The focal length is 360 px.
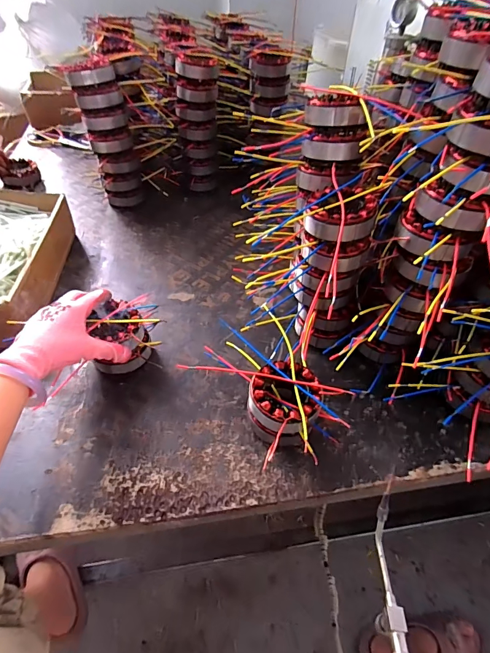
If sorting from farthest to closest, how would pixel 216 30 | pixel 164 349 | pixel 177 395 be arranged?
pixel 216 30 > pixel 164 349 > pixel 177 395

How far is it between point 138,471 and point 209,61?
2.424 ft

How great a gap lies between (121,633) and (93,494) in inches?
21.96

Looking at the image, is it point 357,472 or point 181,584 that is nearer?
point 357,472

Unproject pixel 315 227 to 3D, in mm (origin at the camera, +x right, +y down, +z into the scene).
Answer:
(85, -119, 434)

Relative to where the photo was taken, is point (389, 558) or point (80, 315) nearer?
point (80, 315)

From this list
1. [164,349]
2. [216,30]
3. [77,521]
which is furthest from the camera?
[216,30]

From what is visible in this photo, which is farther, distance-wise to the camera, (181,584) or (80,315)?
(181,584)

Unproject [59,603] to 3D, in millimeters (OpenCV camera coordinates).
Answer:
(-321, 479, 620)

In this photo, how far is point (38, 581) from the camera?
2.019 ft

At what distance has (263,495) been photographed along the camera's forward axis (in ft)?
1.375

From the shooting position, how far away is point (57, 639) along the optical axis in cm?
59.8

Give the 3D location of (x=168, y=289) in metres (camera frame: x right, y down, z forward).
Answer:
(-0.138, -0.067, 0.650)

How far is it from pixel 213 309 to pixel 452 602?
848mm

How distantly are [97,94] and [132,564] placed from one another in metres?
0.896

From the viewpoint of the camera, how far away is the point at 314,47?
3.630 ft

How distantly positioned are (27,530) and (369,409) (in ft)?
1.434

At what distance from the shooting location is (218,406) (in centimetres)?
49.7

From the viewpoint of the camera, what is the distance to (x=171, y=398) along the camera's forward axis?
0.498 m

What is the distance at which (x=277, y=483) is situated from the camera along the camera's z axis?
0.429 m

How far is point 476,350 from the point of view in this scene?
1.438 ft

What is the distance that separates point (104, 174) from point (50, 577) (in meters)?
0.772

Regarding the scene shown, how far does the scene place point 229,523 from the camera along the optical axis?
2.919 feet
